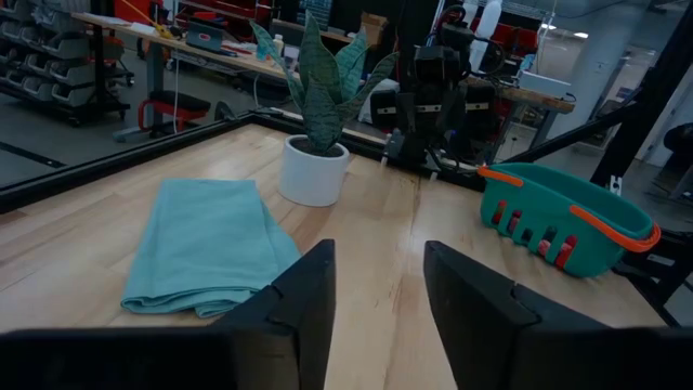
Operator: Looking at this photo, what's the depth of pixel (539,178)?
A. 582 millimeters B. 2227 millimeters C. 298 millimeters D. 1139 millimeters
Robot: A
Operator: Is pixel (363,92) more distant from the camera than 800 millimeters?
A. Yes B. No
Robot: B
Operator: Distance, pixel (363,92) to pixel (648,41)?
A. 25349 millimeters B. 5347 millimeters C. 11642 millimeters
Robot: B
